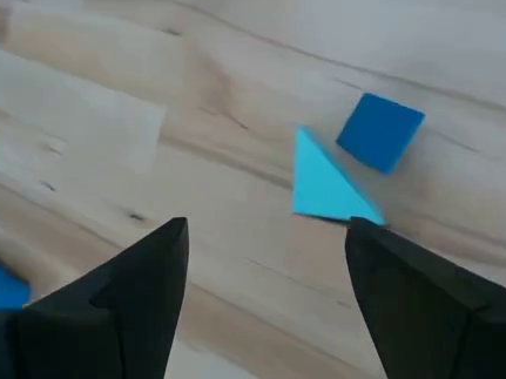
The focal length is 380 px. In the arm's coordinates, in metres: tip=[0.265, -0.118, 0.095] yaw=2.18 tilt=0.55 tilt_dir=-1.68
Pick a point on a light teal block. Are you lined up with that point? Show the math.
Light teal block: at (326, 196)
Spot straight below the gripper: (324, 207)
Gap right in the picture ≈ 0.001 m
Gap up in the picture ≈ 0.005 m
Picture right, in the arm's axes = (cos(yaw), sin(yaw)) = (cos(2.18), sin(2.18)) = (-0.572, 0.820)
Picture up, in the arm's axes = (-sin(yaw), cos(yaw)) = (-0.820, -0.572)
Move = gap right * picture right + gap up * picture up = 0.001 * (-0.572, 0.820) + 0.005 * (-0.820, -0.572) = (-0.005, -0.002) m
New position = tip + move = (0.265, -0.118) + (-0.005, -0.002) = (0.260, -0.120) m
Length of the move = sqrt((-0.005)^2 + (-0.002)^2) = 0.005 m
Lined up (within 0.02 m)? 0.005 < 0.02, so yes
